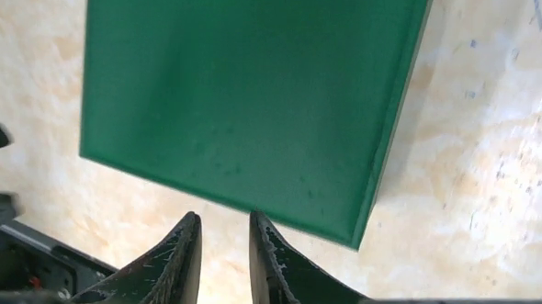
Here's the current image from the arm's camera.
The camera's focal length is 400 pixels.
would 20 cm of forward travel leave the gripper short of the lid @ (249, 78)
no

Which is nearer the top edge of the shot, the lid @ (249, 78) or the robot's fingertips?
The lid @ (249, 78) is closer to the top edge than the robot's fingertips.

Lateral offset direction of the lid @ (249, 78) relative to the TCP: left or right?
Right, judging by the image.

